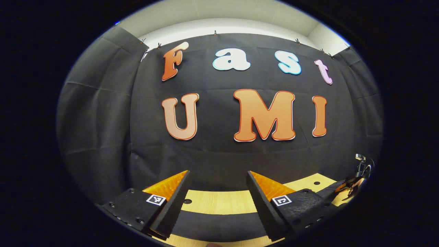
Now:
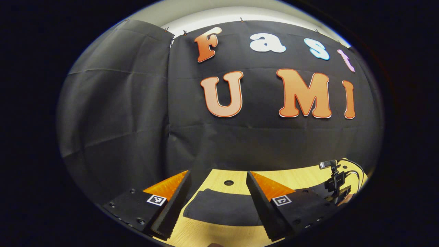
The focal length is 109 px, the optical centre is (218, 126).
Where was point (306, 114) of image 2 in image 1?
[264, 137]
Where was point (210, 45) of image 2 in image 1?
[174, 62]
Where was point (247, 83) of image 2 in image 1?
[203, 106]
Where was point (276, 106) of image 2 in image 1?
[231, 130]
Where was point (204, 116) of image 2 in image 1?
[163, 137]
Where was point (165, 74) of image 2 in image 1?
[131, 91]
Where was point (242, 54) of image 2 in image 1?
[203, 73]
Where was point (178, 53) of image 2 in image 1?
[147, 69]
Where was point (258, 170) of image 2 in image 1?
[217, 192]
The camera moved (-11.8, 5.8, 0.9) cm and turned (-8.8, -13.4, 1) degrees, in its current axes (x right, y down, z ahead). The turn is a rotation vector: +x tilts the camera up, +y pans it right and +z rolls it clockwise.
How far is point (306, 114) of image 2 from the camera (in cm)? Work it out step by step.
In image 1: (264, 137)
Lens distortion: too large to triangulate
Depth ~ 47.4 cm
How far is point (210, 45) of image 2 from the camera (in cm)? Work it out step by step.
In image 1: (174, 62)
Lens distortion: too large to triangulate
Depth ~ 60.5 cm
